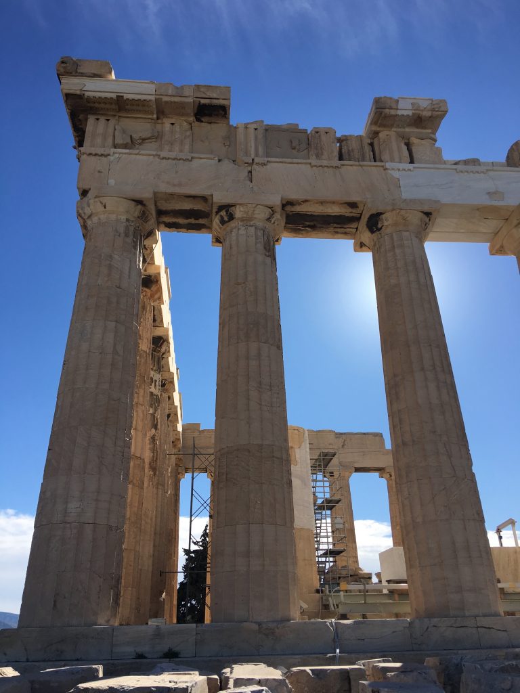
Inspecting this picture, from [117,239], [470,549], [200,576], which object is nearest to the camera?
[470,549]

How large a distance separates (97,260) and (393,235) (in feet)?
33.3

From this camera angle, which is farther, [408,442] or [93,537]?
[408,442]

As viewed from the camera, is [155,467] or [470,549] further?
[155,467]

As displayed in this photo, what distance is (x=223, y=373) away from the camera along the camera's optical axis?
16.7 m

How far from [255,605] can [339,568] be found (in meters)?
27.5

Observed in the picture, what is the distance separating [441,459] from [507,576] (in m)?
13.8

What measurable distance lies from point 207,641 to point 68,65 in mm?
19175

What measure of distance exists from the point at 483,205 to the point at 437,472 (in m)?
10.7

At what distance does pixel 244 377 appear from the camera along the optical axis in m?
16.2

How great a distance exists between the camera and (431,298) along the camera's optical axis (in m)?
18.8

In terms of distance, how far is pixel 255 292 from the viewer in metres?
17.7

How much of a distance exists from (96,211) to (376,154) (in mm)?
10832

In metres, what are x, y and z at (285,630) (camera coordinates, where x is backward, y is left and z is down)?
(-12.88, -0.58, 6.49)

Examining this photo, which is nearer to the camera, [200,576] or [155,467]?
[155,467]

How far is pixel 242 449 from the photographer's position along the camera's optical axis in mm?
15273

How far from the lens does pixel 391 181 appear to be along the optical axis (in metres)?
20.9

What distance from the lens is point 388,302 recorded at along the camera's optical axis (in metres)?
18.9

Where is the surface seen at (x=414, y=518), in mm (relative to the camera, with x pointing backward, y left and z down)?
(-15438, -4216, 4698)

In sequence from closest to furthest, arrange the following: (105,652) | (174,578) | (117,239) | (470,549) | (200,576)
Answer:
(105,652) → (470,549) → (117,239) → (174,578) → (200,576)

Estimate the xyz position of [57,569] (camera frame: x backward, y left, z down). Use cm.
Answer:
(-1335, 480, 528)

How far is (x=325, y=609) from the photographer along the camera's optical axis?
968 inches

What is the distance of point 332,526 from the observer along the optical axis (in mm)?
39312
